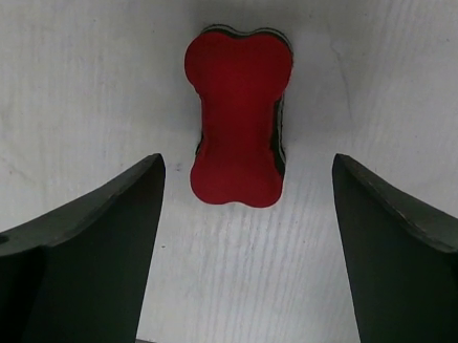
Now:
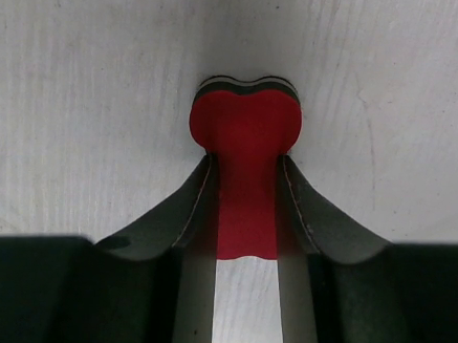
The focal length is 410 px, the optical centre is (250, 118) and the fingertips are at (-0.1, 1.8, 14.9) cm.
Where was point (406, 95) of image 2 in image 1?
[379, 47]
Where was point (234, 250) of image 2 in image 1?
[221, 194]
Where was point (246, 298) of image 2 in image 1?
[233, 255]
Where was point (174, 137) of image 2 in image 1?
[160, 88]
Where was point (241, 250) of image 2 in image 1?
[228, 195]
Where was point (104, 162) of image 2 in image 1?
[98, 110]
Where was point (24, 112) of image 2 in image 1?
[29, 62]
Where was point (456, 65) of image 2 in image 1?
[428, 16]
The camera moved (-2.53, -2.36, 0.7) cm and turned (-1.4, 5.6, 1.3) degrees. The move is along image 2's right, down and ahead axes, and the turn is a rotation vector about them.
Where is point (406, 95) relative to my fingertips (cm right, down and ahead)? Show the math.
Same point in image 1: (379, 47)
Lens distortion: small
Without the rotation = (379, 47) rotated by (1.4, -5.6, -1.3) degrees = (335, 36)
Parallax in x = 335 - 406 = -71 px
Pixels from centre = 335 - 250 = 85 px
Depth = (focal length * move right - pixels from centre * move ahead) / parallax = (410 * (-2.53) - 85 * 0.7) / (-71) = (-1037.3 - 59.5) / (-71) = -1096.8 / (-71) = 15.4 cm
Right of the camera = (x - centre x) * depth / focal length = (406 - 250) * 15.4 / 410 = 5.9 cm
Down from the camera = (y - centre y) * depth / focal length = (95 - 118) * 15.4 / 410 = -0.9 cm
Offset = (right, down, depth) - fingertips = (5.9, -0.9, 15.4) - (-0.1, 1.8, 14.9) = (6.0, -2.7, 0.5) cm
Between the fingers? no
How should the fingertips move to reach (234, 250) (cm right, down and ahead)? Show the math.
Same point in image 1: (221, 194)
Lens distortion: small
Without the rotation = (221, 194) rotated by (1.4, -5.6, -1.3) degrees = (182, 186)
Parallax in y = 186 - 250 = -64 px
Pixels from centre = 186 - 118 = 68 px
Depth = (focal length * move down - pixels from centre * move ahead) / parallax = (410 * (-2.36) - 68 * 0.7) / (-64) = (-967.6 - 47.6) / (-64) = -1015.2 / (-64) = 15.9 cm
Right of the camera = (x - centre x) * depth / focal length = (234 - 250) * 15.9 / 410 = -0.6 cm
Down from the camera = (y - centre y) * depth / focal length = (250 - 118) * 15.9 / 410 = 5.1 cm
Offset = (right, down, depth) - fingertips = (-0.6, 5.1, 15.9) - (-0.1, 1.8, 14.9) = (-0.5, 3.3, 1.0) cm
Between the fingers? no
